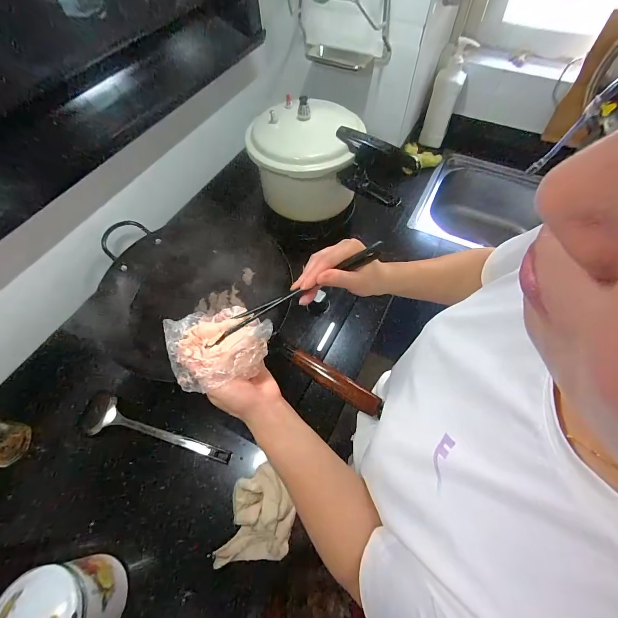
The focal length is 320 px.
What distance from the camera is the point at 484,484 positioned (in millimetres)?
199

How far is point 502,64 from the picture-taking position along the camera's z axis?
2.880 feet

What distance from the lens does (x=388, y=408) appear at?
1.138 feet

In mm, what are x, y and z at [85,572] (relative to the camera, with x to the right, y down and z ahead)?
(-316, 373, 446)

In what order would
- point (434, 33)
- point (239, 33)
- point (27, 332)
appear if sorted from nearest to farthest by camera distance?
point (27, 332) < point (239, 33) < point (434, 33)

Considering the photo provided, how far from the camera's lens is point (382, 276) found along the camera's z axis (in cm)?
39.0

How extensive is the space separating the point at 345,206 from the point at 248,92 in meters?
0.572

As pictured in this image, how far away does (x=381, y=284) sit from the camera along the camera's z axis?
1.307 ft

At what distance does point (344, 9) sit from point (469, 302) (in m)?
0.776

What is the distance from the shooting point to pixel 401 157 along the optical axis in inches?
26.62

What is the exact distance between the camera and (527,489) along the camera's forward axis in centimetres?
17.7

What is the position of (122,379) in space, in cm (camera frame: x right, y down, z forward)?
(-38.0, 14.3, 64.2)

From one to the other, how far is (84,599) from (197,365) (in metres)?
0.361

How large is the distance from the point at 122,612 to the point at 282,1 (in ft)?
3.869

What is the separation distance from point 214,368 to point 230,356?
0.023 meters

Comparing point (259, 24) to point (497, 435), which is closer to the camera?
point (497, 435)

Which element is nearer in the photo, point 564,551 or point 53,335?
point 564,551

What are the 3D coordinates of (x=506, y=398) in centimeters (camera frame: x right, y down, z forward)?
(13.9, 6.3, 22.2)

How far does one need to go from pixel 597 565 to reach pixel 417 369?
0.702ft

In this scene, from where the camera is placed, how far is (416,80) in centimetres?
102.5

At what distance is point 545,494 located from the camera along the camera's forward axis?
0.169 metres

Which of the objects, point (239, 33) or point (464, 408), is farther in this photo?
point (239, 33)

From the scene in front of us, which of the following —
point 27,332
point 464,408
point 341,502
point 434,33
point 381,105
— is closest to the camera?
point 464,408
